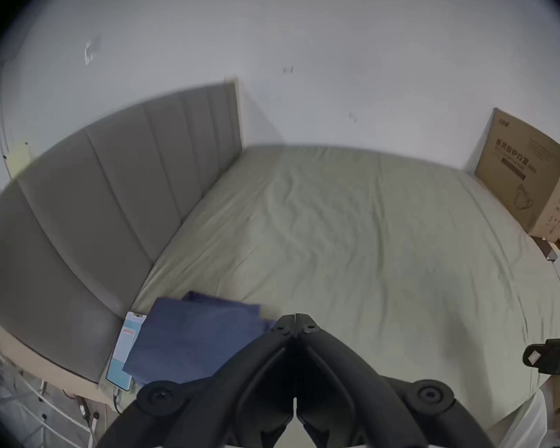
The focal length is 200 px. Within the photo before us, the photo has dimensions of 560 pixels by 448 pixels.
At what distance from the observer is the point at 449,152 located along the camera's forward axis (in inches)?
32.04

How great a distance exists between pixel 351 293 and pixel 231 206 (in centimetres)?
46.5

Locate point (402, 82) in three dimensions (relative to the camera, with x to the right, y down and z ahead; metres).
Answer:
(0.581, -0.711, 0.680)

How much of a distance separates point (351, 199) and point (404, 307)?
394mm

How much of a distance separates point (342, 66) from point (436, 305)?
3.322ft

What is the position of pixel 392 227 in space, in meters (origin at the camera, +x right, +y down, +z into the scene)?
(0.318, 0.007, 0.496)

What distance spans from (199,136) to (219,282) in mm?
477

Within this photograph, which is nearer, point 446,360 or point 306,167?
point 446,360

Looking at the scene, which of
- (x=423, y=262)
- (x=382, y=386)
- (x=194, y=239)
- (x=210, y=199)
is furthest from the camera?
(x=210, y=199)

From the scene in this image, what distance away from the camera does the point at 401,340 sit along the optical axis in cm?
26.5

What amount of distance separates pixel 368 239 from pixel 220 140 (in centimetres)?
66.1

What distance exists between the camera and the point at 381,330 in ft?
0.95

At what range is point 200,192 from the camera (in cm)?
63.0

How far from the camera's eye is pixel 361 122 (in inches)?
34.20

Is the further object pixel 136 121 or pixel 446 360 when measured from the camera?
pixel 136 121

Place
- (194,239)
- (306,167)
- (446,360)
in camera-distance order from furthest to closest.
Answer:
(306,167) → (194,239) → (446,360)

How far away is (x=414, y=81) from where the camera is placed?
0.65 metres

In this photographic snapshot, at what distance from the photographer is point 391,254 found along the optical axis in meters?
0.42

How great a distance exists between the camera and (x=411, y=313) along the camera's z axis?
0.985ft

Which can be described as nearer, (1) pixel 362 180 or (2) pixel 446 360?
(2) pixel 446 360

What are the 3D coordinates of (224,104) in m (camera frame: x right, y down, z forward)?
(-0.245, -0.516, 0.738)

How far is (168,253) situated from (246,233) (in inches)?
8.92

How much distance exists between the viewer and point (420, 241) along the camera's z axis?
1.455 feet
